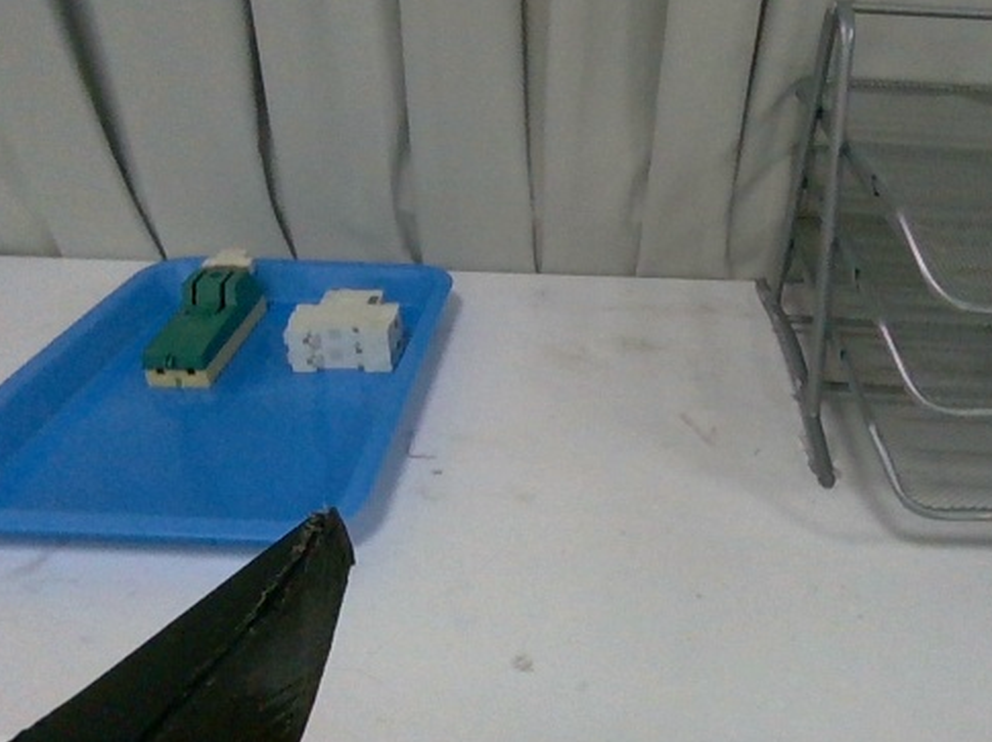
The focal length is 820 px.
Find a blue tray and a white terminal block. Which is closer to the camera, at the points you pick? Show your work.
Blue tray: at (76, 450), depth ≈ 51.6 cm
White terminal block: at (354, 332), depth ≈ 59.1 cm
Compare the depths: 51.6 < 59.1
Closer to the camera: blue tray
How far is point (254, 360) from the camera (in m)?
0.609
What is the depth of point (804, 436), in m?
0.549
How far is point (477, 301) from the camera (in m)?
0.698
